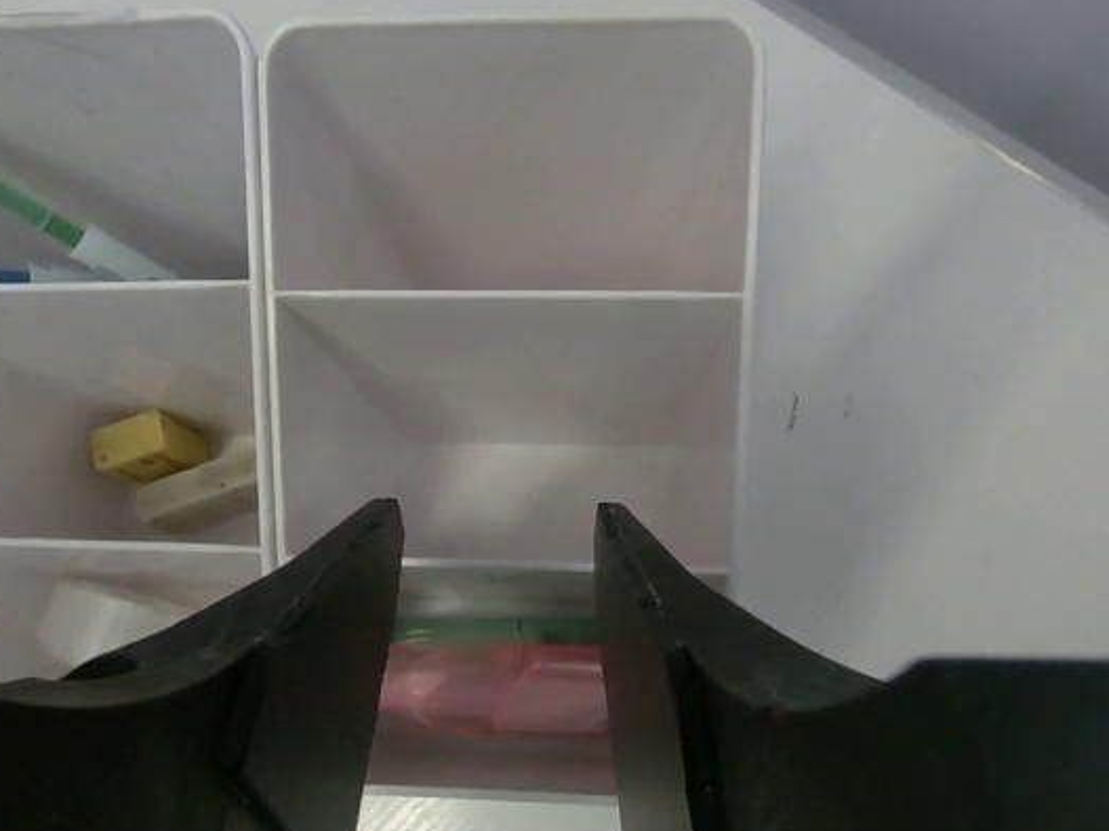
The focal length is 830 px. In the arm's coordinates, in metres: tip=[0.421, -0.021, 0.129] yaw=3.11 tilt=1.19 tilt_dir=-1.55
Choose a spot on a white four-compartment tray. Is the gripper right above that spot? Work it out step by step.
White four-compartment tray: at (480, 320)
Where the gripper would land: (510, 544)
Error right in the picture ≈ -0.004 m
Error up in the picture ≈ 0.044 m
Picture right, in the arm's axes = (cos(yaw), sin(yaw)) = (cos(3.11), sin(3.11)) = (-1.000, 0.032)
Picture up, in the arm's axes = (-sin(yaw), cos(yaw)) = (-0.032, -1.000)
Move = error right × picture right + error up × picture up = -0.004 × (-1.000, 0.032) + 0.044 × (-0.032, -1.000) = (0.003, -0.044) m
Goal = tip + move = (0.421, -0.021) + (0.003, -0.044) = (0.424, -0.065) m
Distance to move = √(0.003² + (-0.044)²) = 0.044 m
Lined up (within 0.02 m)? 0.044 ≥ 0.02, so no
